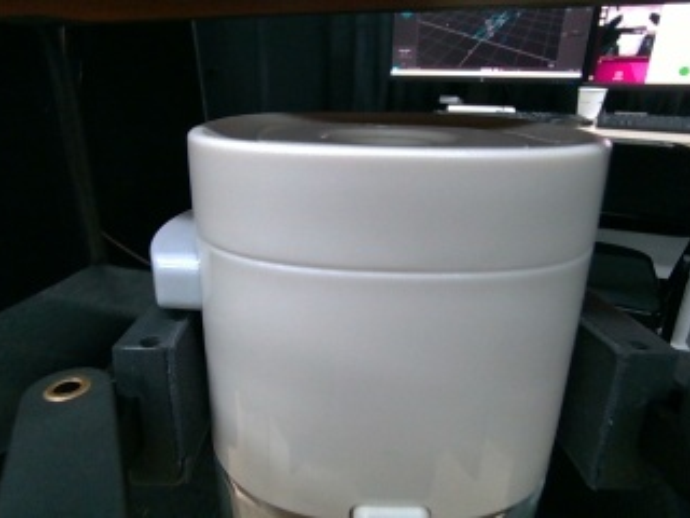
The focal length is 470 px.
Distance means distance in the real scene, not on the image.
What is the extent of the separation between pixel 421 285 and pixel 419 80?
67.73 inches

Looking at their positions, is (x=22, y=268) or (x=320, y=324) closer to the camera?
(x=320, y=324)

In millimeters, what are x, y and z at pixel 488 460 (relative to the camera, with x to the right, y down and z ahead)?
(21, 29, 69)

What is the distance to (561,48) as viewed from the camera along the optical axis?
1.481m

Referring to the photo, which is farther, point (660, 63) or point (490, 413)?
point (660, 63)

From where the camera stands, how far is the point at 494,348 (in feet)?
0.206

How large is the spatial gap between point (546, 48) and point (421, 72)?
39.5 centimetres

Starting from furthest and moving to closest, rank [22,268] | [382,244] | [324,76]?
[324,76], [22,268], [382,244]

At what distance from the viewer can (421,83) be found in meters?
1.642

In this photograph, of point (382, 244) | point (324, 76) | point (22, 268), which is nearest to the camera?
point (382, 244)

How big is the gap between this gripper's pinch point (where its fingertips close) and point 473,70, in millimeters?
1650

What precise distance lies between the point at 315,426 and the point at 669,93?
1.684m

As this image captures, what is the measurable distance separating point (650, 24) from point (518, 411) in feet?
5.543

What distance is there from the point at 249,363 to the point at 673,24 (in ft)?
5.603

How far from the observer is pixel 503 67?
154.9cm

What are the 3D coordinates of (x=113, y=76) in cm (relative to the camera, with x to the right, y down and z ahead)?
(-61.1, -48.1, 120.9)

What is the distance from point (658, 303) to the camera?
3.504ft

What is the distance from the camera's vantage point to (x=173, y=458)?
7.5cm

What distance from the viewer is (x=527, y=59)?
59.79 inches

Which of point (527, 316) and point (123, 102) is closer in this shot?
point (527, 316)

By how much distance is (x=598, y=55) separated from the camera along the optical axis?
4.730ft

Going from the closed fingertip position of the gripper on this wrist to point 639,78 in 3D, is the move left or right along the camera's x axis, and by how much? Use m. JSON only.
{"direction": "right", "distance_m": 0.866}

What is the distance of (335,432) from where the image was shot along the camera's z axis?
0.065m

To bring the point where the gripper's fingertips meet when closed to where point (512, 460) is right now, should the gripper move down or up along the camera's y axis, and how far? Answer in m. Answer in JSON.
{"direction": "down", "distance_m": 0.024}

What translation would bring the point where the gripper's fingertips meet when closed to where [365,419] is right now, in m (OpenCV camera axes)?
(-0.002, 0.015, -0.049)

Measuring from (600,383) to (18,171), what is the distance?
1278 mm

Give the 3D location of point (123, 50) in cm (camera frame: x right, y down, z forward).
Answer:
(-59.2, -55.8, 122.9)
